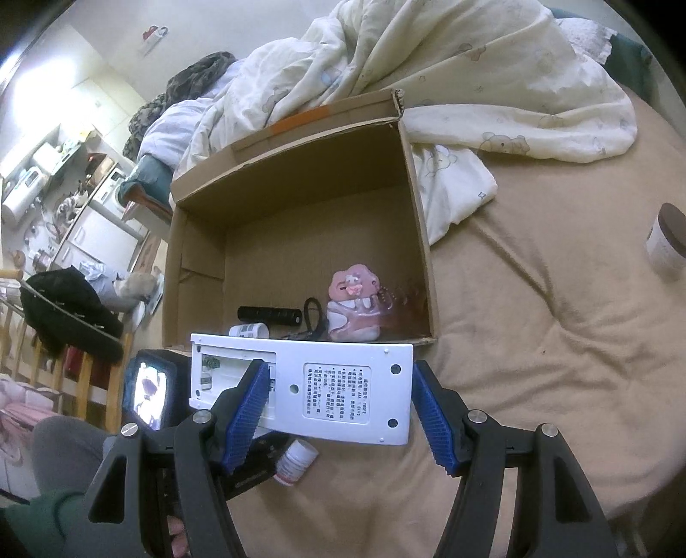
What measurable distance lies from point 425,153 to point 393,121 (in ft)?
0.435

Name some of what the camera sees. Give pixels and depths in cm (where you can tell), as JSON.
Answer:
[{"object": "cream quilt", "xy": [450, 78]}, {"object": "pink toy", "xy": [353, 301], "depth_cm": 26.4}, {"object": "black cylinder", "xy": [269, 314], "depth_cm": 30.4}, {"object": "cardboard box", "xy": [422, 240], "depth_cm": 16.7}, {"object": "brown-lidded jar", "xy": [666, 240]}, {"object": "white bottle", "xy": [248, 329], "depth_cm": 29.8}]

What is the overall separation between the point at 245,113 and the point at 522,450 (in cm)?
53.8

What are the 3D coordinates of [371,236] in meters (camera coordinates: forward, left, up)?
(0.288, -0.033, 0.068)

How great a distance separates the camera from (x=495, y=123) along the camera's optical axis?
257mm

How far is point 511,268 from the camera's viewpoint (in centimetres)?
22.8

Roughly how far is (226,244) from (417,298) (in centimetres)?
28.5

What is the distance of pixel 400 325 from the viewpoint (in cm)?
24.9

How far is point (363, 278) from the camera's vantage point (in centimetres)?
26.9

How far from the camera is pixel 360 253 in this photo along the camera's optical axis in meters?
0.289

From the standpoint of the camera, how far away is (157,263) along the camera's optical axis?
1740 millimetres

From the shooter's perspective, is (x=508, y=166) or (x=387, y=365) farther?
(x=508, y=166)

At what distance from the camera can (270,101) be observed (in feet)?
1.152

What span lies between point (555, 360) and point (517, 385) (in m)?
0.044

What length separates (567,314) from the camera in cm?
18.1

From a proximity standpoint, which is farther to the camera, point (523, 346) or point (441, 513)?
point (523, 346)

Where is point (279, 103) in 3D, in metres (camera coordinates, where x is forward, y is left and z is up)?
(0.351, 0.104, 0.329)

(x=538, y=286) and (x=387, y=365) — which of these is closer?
(x=387, y=365)
